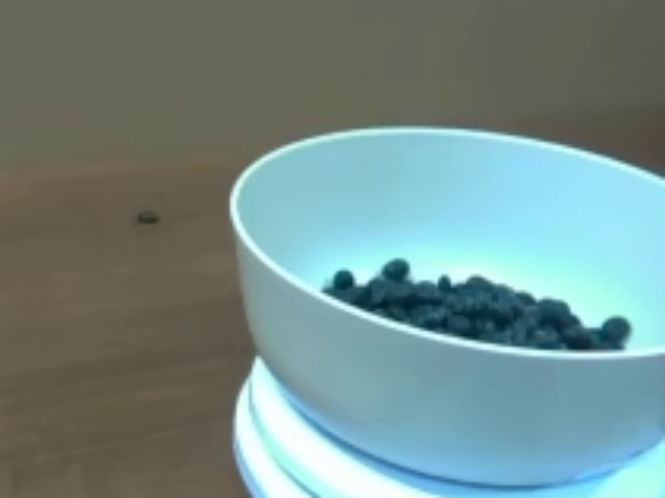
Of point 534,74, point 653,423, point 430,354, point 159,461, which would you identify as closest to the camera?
point 430,354

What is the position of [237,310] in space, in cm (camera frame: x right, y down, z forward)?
(-4.6, 2.9, 48.6)

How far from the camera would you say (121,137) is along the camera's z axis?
2.061 ft

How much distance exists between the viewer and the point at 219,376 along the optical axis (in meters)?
0.436

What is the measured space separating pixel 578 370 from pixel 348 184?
0.156m

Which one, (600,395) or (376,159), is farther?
(376,159)

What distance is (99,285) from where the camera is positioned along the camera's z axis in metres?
0.491

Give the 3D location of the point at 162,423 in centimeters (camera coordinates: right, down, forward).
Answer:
(-6.7, 6.9, 40.0)

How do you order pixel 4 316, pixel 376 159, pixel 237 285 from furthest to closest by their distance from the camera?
pixel 237 285 > pixel 4 316 > pixel 376 159

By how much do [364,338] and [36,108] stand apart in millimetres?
368

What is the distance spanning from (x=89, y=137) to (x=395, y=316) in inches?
11.93

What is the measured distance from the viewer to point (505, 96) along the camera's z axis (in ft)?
2.440

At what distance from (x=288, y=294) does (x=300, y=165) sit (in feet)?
0.337

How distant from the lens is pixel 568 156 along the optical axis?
1.366 ft

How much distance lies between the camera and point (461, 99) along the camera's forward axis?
729 millimetres

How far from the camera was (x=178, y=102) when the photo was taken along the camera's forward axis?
2.081 ft

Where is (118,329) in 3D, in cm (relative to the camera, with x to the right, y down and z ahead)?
(-9.7, 3.6, 45.8)

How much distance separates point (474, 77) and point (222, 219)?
237 mm

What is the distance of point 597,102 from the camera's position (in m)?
0.783

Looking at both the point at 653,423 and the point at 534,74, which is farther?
the point at 534,74

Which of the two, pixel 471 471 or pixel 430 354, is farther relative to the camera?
pixel 471 471

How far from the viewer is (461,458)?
310mm

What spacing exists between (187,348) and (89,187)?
0.569 feet
